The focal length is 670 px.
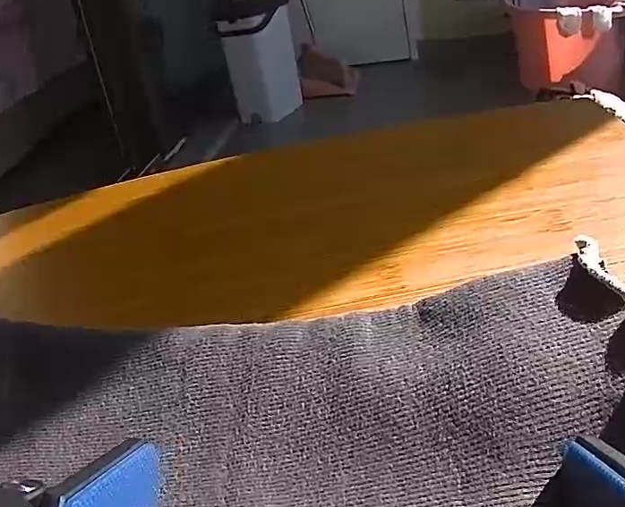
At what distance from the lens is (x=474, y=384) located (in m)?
0.167

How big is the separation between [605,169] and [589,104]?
0.320 feet

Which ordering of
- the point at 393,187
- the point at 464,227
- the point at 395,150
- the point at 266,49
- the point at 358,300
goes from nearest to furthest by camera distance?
the point at 358,300 → the point at 464,227 → the point at 393,187 → the point at 395,150 → the point at 266,49

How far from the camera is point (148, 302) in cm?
28.5

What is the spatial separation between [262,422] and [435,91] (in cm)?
206.9

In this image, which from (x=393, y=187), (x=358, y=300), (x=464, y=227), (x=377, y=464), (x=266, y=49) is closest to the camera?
(x=377, y=464)

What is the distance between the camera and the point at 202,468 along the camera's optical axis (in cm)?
17.3

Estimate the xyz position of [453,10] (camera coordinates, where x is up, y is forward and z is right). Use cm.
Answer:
(94.4, 241.9, 53.0)

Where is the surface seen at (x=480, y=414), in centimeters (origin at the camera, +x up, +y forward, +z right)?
(-4.0, 15.9, 4.2)

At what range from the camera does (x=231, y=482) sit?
0.546 feet

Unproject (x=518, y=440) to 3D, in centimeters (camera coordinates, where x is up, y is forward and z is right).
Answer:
(-4.5, 15.0, 4.9)

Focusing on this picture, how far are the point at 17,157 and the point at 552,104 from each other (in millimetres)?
2001

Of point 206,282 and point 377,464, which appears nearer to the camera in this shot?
point 377,464

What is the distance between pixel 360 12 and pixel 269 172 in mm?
2218

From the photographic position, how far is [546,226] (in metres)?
0.275

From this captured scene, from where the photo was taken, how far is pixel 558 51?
1791 mm

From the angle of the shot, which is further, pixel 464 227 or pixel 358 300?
pixel 464 227

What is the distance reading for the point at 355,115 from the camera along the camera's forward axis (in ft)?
6.757

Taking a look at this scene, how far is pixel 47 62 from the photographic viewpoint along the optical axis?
215.5cm

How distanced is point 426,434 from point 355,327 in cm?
4.9

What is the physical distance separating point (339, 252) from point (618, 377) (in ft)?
0.507

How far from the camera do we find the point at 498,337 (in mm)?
176

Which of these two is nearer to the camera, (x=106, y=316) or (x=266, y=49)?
(x=106, y=316)
